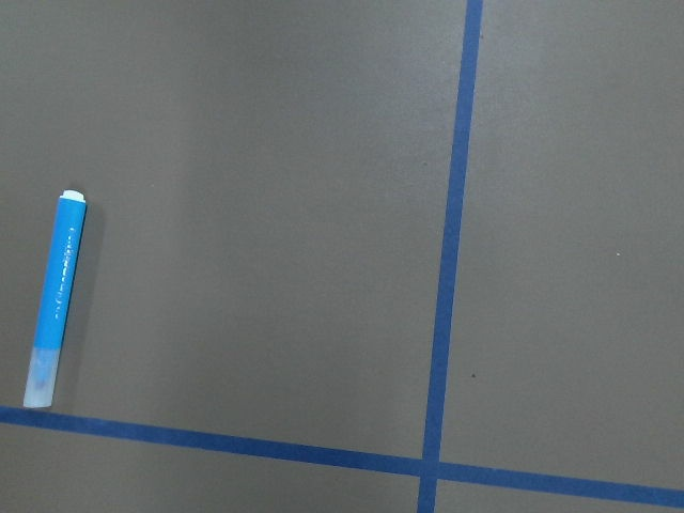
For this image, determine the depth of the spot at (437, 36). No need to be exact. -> 33 cm
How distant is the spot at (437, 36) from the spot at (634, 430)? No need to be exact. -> 27 cm
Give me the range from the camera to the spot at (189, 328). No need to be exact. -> 31 cm
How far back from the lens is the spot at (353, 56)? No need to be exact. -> 33 cm
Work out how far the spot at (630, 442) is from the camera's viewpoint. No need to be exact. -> 29 cm
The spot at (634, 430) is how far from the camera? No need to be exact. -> 29 cm
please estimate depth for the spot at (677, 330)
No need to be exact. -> 30 cm
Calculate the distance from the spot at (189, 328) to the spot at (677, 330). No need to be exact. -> 30 cm
